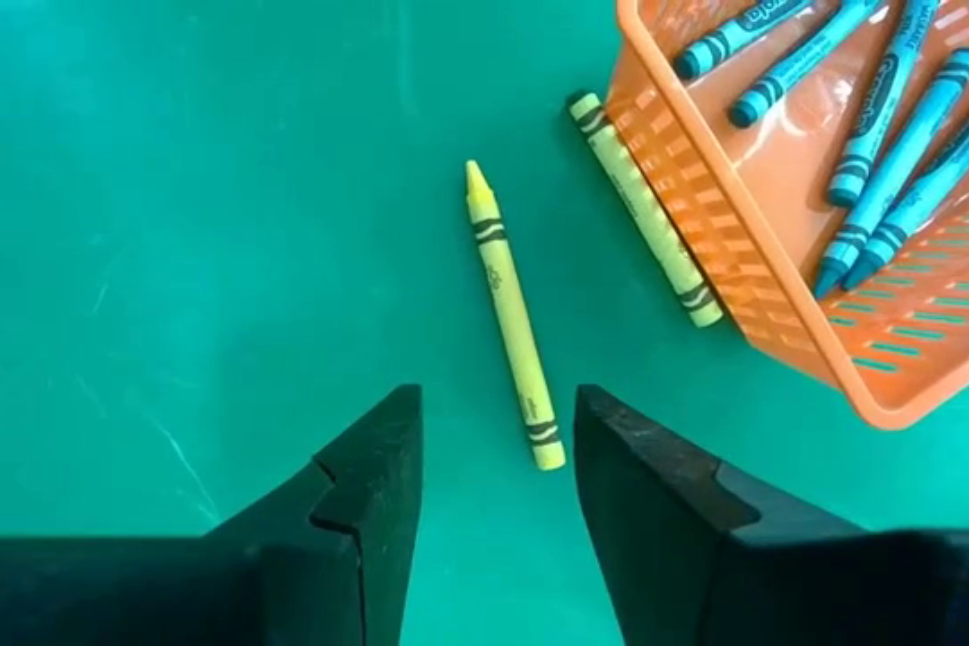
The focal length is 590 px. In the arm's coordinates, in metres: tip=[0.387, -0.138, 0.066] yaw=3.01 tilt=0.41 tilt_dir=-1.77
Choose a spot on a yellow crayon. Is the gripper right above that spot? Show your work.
Yellow crayon: pixel (548, 447)
Spot straight below the gripper: (482, 393)
Error right in the image ≈ 0.018 m
Error up in the image ≈ -0.015 m
Image right, in the arm's axes = (cos(yaw), sin(yaw)) = (cos(3.01), sin(3.01)) = (-0.991, 0.131)
Image up, in the arm's axes = (-sin(yaw), cos(yaw)) = (-0.131, -0.991)
Move = error right × image right + error up × image up = 0.018 × (-0.991, 0.131) + (-0.015) × (-0.131, -0.991) = (-0.016, 0.017) m
Goal = tip + move = (0.387, -0.138) + (-0.016, 0.017) = (0.371, -0.121) m
Length of the move = √((-0.016)² + 0.017²) = 0.023 m
Lined up (within 0.02 m)? 0.023 ≥ 0.02, so no
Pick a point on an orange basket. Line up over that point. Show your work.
Orange basket: pixel (910, 334)
Spot straight below the gripper: (482, 393)
Error right in the image ≈ 0.104 m
Error up in the image ≈ 0.017 m
Image right, in the arm's axes = (cos(yaw), sin(yaw)) = (cos(3.01), sin(3.01)) = (-0.991, 0.131)
Image up, in the arm's axes = (-sin(yaw), cos(yaw)) = (-0.131, -0.991)
Move = error right × image right + error up × image up = 0.104 × (-0.991, 0.131) + 0.017 × (-0.131, -0.991) = (-0.105, -0.003) m
Goal = tip + move = (0.387, -0.138) + (-0.105, -0.003) = (0.282, -0.141) m
Length of the move = √((-0.105)² + (-0.003)²) = 0.105 m
Already lined up (within 0.02 m)? 0.105 ≥ 0.02, so no
